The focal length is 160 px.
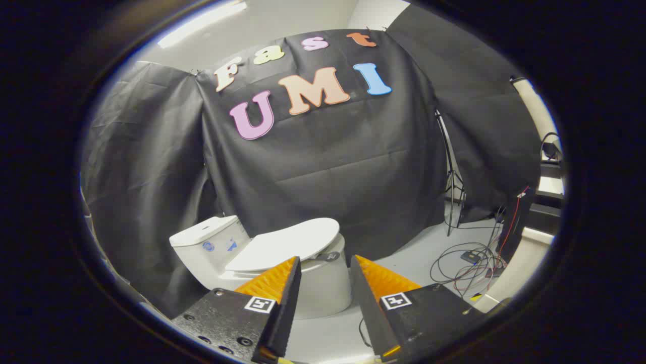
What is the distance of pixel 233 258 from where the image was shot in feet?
1.711

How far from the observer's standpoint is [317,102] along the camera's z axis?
0.778 metres

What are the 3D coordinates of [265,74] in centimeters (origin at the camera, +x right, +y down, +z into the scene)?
(-41.4, -84.6, 76.0)

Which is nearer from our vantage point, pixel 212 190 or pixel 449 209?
pixel 212 190

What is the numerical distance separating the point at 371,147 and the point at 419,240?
0.736m

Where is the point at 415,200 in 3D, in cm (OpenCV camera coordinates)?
(49.4, 10.0, 82.2)

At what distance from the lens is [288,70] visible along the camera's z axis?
29.49 inches

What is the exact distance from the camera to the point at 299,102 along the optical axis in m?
0.785

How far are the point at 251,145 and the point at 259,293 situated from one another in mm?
928

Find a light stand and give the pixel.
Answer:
(451, 187)

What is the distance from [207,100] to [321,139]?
100.9 cm

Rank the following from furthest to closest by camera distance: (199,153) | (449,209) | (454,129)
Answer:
1. (449,209)
2. (199,153)
3. (454,129)

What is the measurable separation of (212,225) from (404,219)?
3.232ft

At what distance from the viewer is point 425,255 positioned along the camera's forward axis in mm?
714

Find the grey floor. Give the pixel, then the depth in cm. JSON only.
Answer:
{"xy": [404, 263], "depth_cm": 72.7}

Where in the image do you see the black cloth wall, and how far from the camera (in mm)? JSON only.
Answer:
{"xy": [323, 167], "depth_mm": 827}

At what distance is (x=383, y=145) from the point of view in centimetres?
78.6

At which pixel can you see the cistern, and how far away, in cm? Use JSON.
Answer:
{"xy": [207, 242], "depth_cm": 43.5}

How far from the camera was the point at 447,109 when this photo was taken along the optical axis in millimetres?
584

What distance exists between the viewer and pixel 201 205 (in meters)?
0.666

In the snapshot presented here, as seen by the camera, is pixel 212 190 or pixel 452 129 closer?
pixel 452 129
